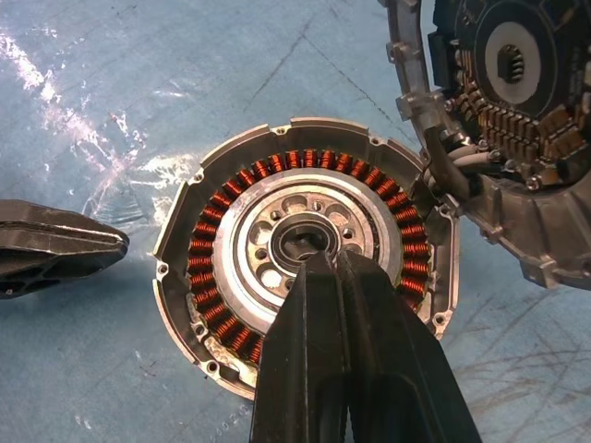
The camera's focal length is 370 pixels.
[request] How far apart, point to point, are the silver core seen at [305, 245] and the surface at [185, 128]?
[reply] Around 102 millimeters.
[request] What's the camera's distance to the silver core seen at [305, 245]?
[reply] It's roughly 125 millimeters from the lens.
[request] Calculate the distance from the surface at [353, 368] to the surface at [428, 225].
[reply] About 70 millimeters, straight-line.
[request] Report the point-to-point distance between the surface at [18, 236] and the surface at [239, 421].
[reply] Approximately 94 millimeters.
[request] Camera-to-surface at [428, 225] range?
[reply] Its depth is about 119 millimeters.
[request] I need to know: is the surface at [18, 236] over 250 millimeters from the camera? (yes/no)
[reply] No
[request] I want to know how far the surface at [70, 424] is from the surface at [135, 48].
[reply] Just about 197 millimeters.
